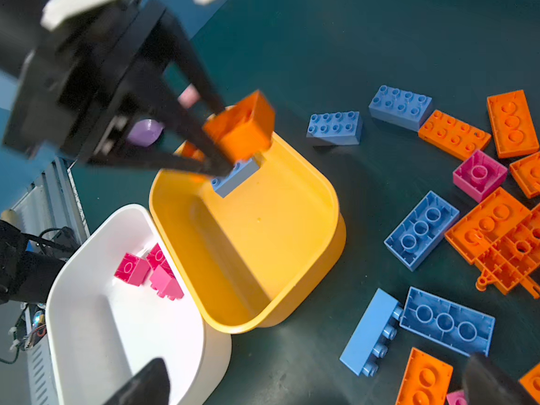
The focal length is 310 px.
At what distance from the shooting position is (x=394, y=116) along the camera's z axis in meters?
0.337

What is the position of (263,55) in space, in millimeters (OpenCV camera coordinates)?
(-8, -231, 524)

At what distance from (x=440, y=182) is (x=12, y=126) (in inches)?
12.57

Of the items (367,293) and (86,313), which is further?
(86,313)

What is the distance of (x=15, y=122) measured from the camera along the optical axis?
15.9cm

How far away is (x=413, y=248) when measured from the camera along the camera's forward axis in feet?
0.876

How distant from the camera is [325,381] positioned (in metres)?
0.281

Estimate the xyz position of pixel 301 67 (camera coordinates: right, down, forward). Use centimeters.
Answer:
(4.9, -19.1, 46.5)

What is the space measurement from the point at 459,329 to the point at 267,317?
153mm

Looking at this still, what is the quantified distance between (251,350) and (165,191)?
21.4cm

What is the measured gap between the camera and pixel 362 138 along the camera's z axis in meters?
0.363

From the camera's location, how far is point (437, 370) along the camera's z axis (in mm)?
231

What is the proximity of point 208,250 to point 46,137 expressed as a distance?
0.253m

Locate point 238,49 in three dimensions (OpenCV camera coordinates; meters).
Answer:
(-0.053, -0.259, 0.568)

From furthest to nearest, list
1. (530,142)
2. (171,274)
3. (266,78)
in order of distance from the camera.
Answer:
1. (266,78)
2. (171,274)
3. (530,142)

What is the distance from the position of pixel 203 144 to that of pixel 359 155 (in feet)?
0.715

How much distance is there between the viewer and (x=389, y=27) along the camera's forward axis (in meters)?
0.410

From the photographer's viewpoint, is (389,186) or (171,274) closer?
(389,186)

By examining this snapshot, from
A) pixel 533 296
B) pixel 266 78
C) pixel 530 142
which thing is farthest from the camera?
pixel 266 78

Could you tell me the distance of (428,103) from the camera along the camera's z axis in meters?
0.319

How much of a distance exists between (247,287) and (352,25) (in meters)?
0.376

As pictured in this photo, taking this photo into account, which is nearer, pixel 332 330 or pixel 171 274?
pixel 332 330

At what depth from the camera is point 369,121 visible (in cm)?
36.8
